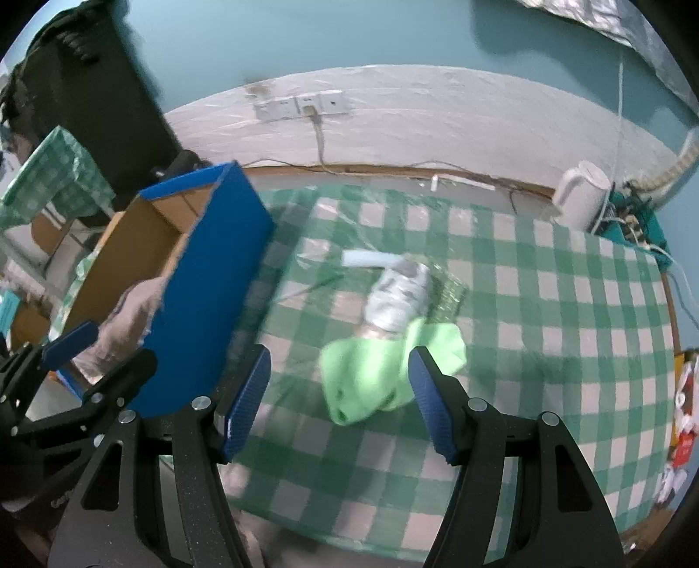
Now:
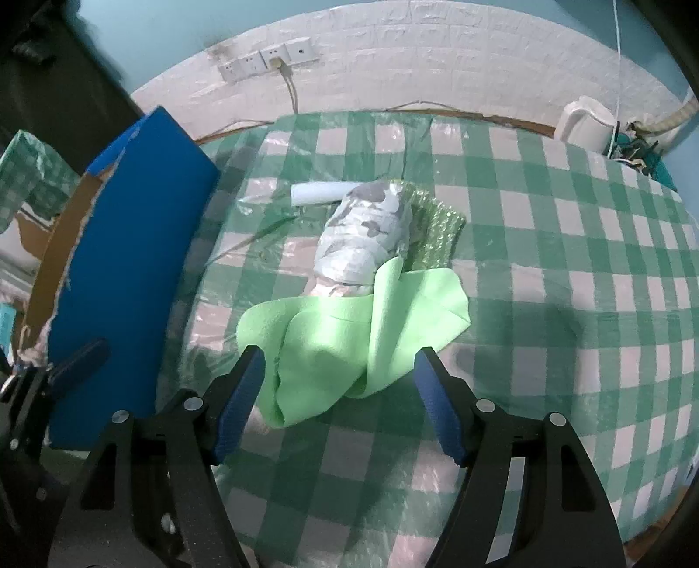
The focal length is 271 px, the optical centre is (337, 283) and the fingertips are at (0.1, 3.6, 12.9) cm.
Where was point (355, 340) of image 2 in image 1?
[390, 369]
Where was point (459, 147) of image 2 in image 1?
[469, 229]
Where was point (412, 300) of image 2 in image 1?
[427, 345]
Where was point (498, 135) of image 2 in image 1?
[500, 219]
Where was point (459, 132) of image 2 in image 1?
[470, 216]
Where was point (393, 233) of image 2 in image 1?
[422, 300]
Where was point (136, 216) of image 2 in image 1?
[215, 258]
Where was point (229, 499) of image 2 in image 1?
[278, 488]
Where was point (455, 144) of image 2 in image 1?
[466, 227]
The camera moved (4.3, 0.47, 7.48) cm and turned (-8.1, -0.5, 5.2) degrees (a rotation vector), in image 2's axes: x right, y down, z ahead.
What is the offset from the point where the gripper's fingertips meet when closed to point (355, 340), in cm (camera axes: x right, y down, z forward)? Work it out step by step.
Match in image 1: (390, 369)
Lens distortion: too large to triangulate
Depth ≈ 15.1 cm
Right of the camera = (x - centre x) × depth / focal length = (355 - 337) × 15.1 / 271 = 1.0 cm
Down from the camera = (y - centre y) × depth / focal length = (340 - 283) × 15.1 / 271 = 3.2 cm
From the fingertips = (right, down, depth) - fingertips = (1.0, 3.2, 15.1) - (0.1, 3.6, 12.9) = (0.9, -0.4, 2.2) cm
Between the fingers? no
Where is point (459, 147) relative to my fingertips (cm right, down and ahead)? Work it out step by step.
Match in image 1: (469, 229)
Lens distortion: too large to triangulate
Depth ≈ 21.0 cm
Right of the camera ≈ 11.4 cm
Down from the camera ≈ -12.6 cm
From the fingertips = (right, down, depth) - fingertips = (11.4, -12.6, 21.0) - (0.1, 3.6, 12.9) = (11.3, -16.2, 8.1) cm
Between the fingers? no
